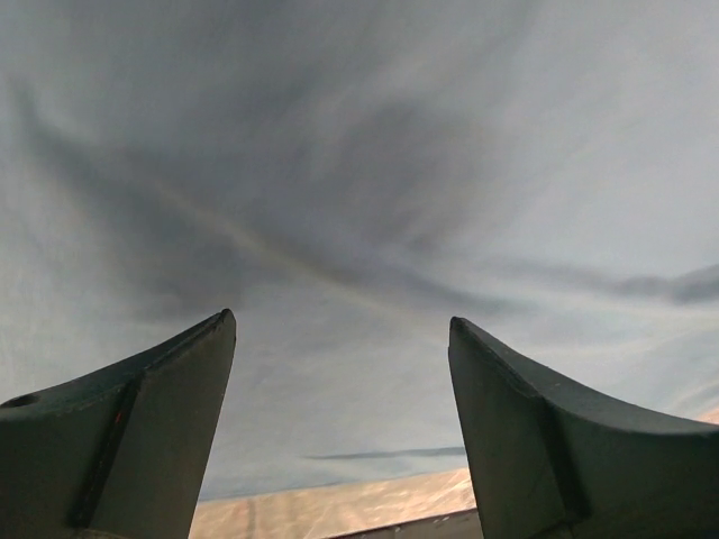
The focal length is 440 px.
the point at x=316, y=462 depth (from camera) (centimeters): 25.7
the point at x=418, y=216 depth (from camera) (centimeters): 16.7
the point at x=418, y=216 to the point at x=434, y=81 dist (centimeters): 4.9
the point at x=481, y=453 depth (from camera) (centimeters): 11.1
